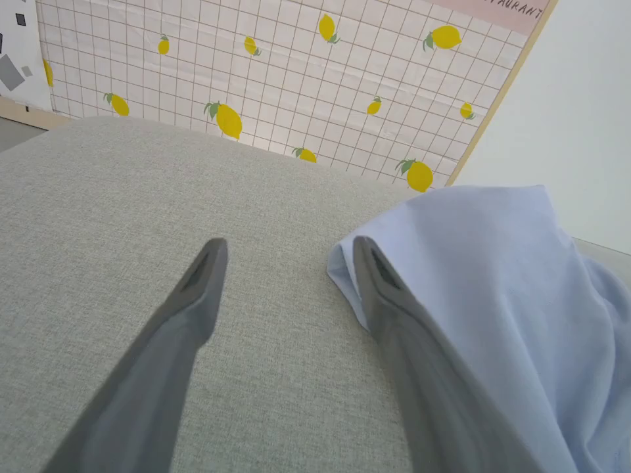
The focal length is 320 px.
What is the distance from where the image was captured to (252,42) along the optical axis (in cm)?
78.8

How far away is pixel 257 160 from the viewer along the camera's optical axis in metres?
0.406

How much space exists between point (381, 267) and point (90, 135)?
0.412 meters

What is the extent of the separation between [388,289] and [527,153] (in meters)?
1.265

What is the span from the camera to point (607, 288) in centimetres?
23.7

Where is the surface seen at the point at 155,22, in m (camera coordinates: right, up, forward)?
(-0.413, 0.561, 0.759)

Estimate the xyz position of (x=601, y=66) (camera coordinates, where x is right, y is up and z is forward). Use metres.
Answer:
(0.817, 0.487, 0.949)

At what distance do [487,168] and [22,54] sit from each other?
1525 millimetres

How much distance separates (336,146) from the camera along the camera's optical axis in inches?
37.22

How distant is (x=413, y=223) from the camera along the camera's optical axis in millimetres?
245

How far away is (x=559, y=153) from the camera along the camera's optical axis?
111.0 cm

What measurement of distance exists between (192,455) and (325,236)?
0.654 ft

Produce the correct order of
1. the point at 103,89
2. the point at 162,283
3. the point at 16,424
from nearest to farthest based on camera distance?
the point at 16,424
the point at 162,283
the point at 103,89

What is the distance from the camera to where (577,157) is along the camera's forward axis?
1.117 m

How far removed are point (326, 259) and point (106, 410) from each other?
0.231 m

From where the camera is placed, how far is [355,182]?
1.443ft

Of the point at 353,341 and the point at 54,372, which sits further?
the point at 353,341

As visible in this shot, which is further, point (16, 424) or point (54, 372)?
point (54, 372)

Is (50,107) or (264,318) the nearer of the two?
(264,318)

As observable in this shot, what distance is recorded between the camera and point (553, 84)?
3.233 ft

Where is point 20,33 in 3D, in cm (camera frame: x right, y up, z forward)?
(-84.5, 58.5, 77.3)

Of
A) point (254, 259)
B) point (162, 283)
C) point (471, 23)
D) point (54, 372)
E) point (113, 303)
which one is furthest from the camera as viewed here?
point (471, 23)

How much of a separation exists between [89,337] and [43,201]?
149mm
